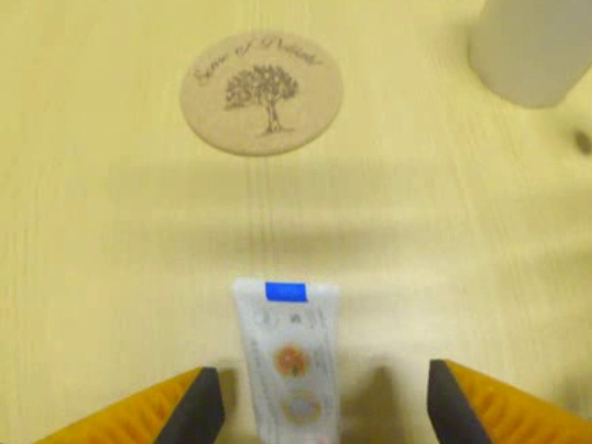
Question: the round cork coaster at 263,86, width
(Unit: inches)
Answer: Approx. 3.9 inches.

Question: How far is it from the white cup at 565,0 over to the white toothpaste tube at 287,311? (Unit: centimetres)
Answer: Approx. 22.7 centimetres.

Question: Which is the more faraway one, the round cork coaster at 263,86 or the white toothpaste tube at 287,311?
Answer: The round cork coaster.

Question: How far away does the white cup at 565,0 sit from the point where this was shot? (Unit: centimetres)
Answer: Approx. 18.9 centimetres.

